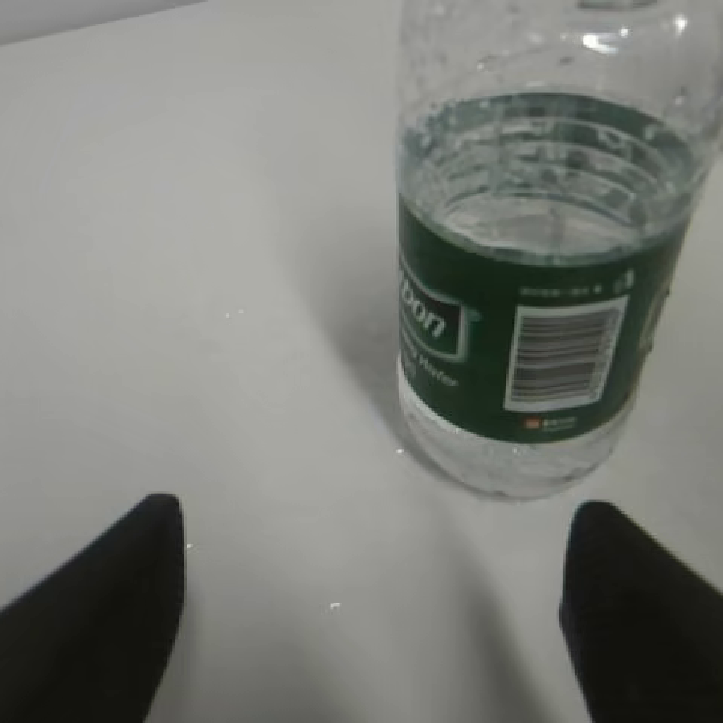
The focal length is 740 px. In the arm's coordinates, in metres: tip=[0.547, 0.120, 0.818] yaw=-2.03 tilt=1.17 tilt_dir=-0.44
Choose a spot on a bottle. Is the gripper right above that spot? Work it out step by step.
Bottle: pixel (509, 270)
Where the gripper would land: (391, 658)
Offset right in the picture ≈ 0.024 m
Offset up in the picture ≈ 0.035 m
Picture right, in the arm's axes = (cos(yaw), sin(yaw)) = (cos(-2.03), sin(-2.03)) = (-0.443, -0.896)
Picture up, in the arm's axes = (-sin(yaw), cos(yaw)) = (0.896, -0.443)
Move = offset right * picture right + offset up * picture up = 0.024 * (-0.443, -0.896) + 0.035 * (0.896, -0.443) = (0.021, -0.037) m
Goal = tip + move = (0.547, 0.120) + (0.021, -0.037) = (0.568, 0.083) m
Length of the move = sqrt(0.021^2 + (-0.037)^2) = 0.043 m
Lined up (within 0.02 m)? 0.043 >= 0.02, so no
